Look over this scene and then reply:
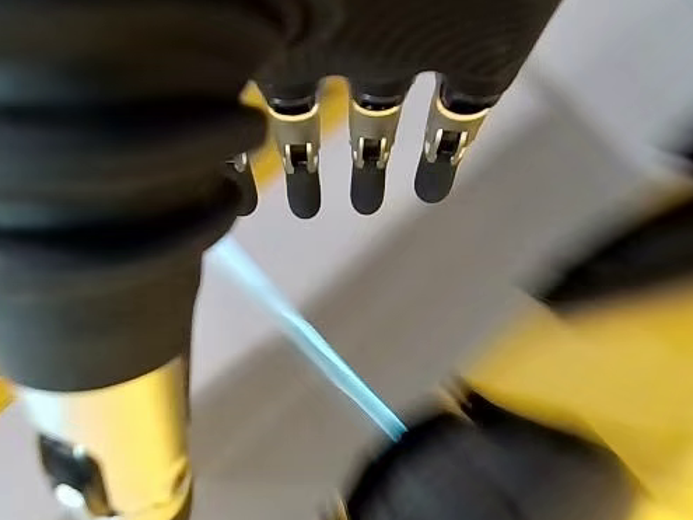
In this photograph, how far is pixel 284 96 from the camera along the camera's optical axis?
156mm

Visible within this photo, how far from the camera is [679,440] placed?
0.845ft

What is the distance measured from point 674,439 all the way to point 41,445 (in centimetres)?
32.0

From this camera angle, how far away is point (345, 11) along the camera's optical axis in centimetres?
6.7

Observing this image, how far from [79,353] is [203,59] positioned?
6.0 centimetres

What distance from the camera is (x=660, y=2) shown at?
951 mm

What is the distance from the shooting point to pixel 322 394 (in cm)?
75.8

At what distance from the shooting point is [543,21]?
0.080m

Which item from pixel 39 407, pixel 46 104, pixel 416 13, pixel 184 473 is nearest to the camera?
pixel 46 104

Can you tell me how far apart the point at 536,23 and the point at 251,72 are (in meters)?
0.052

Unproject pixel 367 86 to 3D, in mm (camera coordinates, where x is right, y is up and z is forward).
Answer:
(6, 49, 129)

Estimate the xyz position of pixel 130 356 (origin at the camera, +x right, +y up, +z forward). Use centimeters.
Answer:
(-4.5, -2.0, 9.2)

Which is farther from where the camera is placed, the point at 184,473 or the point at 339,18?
the point at 184,473

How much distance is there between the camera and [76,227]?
0.203ft

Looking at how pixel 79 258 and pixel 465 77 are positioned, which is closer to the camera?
pixel 79 258

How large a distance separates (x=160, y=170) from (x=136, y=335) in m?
0.040

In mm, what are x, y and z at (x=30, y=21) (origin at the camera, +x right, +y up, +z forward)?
(-30, 23, 44)

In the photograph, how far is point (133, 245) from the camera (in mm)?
66

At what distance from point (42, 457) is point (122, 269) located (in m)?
0.071

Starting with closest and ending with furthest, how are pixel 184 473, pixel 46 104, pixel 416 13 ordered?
pixel 46 104
pixel 416 13
pixel 184 473

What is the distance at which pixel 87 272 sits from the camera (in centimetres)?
6.3

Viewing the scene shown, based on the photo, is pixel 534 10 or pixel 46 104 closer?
pixel 46 104

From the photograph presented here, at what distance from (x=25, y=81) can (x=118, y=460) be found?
0.093 m
